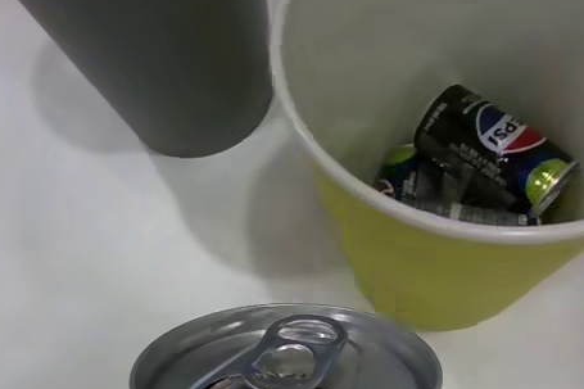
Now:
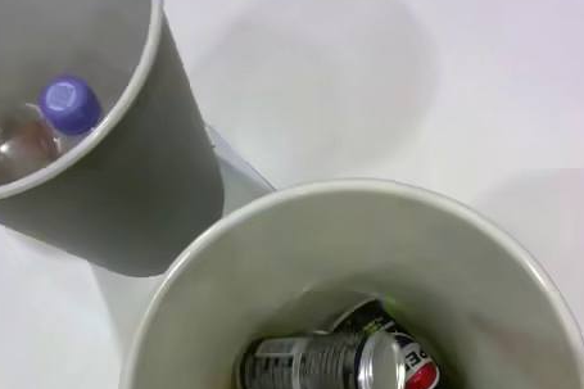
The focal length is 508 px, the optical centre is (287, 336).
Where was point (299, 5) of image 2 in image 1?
out of view
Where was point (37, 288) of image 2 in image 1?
[101, 185]
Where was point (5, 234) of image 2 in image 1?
[63, 143]
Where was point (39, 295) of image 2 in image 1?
[103, 191]
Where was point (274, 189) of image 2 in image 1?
hidden
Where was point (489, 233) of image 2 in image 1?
out of view
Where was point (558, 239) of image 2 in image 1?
out of view
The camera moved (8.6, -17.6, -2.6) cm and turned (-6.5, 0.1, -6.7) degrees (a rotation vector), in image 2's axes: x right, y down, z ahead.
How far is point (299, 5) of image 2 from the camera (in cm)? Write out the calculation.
In image 1: out of view, so can't triangulate
Depth ≈ 51.4 cm
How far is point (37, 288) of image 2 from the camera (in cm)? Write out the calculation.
In image 1: (101, 185)
Lens distortion: small
Without the rotation = (101, 185) rotated by (6.5, -0.1, 6.7) degrees = (115, 98)
Disparity in y = 98 − 288 = -190 px
Pixels from centre = 98 − 336 = -238 px
Depth = (focal length × move down − pixels from centre × move ahead) / disparity = (508 × (-17.6) − (-238) × (-2.6)) / (-190) = (-8940.8 − 618.8) / (-190) = -9559.6 / (-190) = 50.3 cm
